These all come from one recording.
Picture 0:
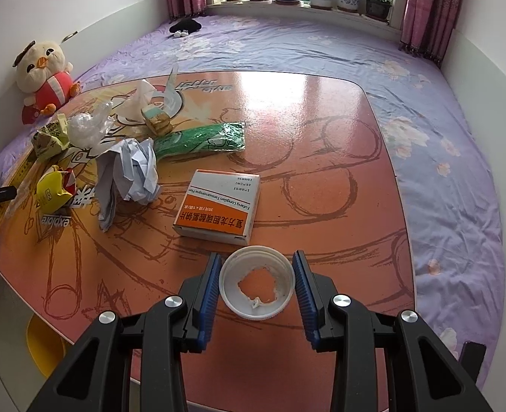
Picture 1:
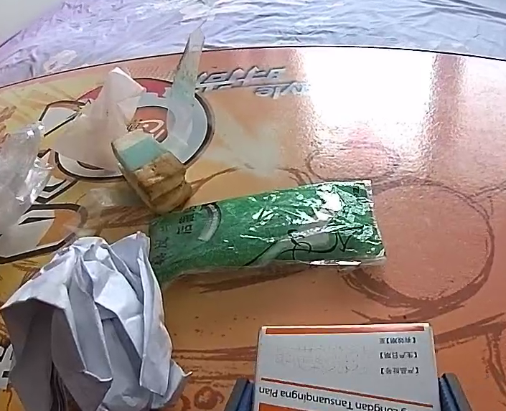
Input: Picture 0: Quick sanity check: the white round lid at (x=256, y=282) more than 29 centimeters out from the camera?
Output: no
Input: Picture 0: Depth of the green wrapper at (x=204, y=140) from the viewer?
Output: Its depth is about 19.4 centimeters.
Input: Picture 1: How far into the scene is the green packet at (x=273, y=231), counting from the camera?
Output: I'd estimate 15.6 centimeters.
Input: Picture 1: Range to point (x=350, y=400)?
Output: Somewhere near 9.9 centimeters.
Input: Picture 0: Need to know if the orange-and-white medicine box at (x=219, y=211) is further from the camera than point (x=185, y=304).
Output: yes
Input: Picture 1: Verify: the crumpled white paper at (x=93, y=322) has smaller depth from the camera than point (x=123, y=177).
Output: yes
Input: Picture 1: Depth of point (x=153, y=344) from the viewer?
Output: Close to 11.8 centimeters.
